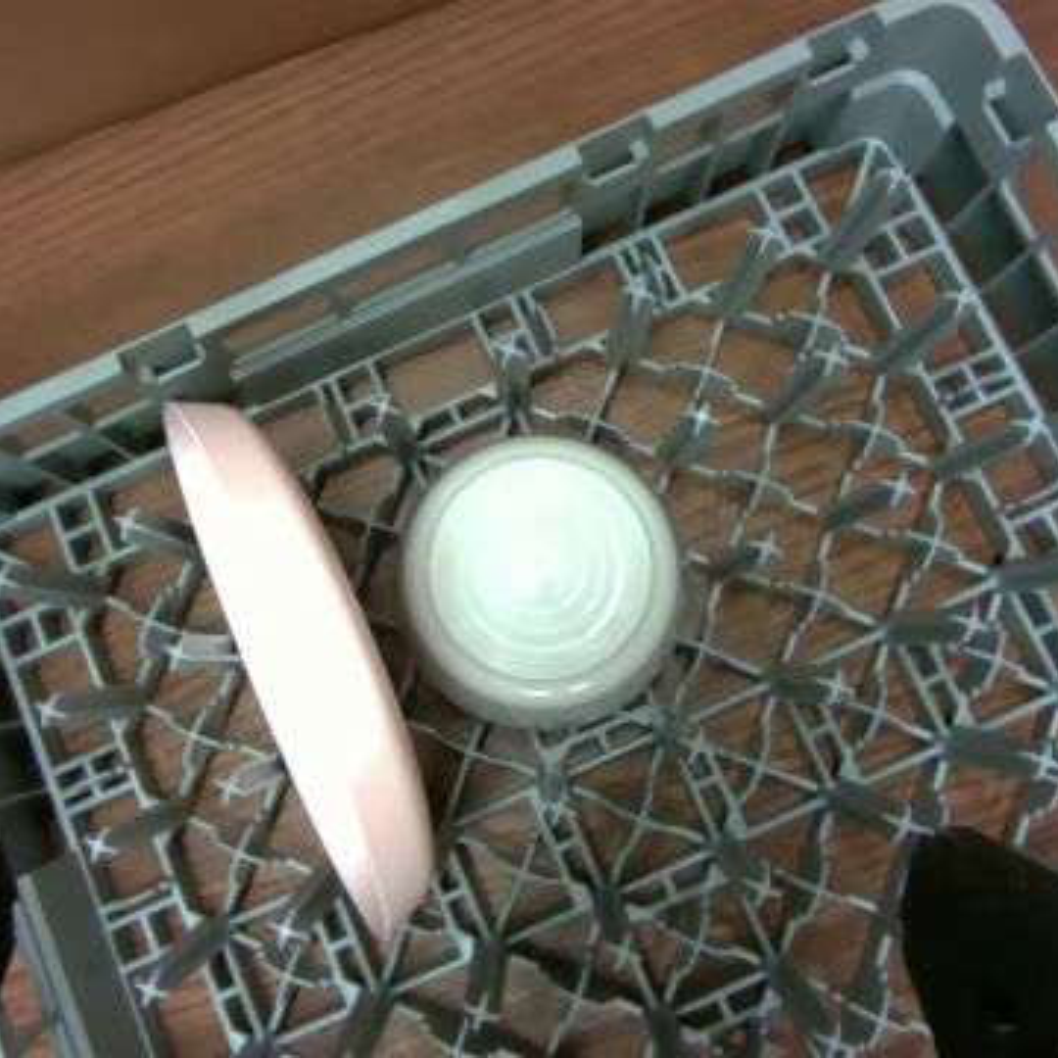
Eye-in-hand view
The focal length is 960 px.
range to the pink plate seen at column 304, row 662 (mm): 237
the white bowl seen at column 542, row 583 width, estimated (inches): 4.0
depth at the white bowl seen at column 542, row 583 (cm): 33.5
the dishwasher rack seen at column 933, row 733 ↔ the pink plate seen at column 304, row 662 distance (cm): 29.0
